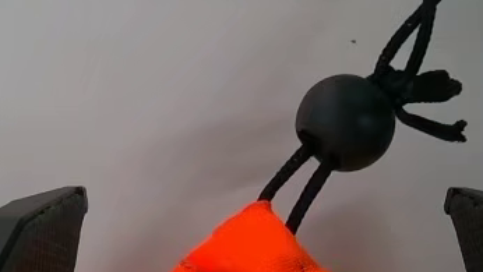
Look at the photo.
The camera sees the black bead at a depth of 9.8 cm.
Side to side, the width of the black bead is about 1.8 cm.
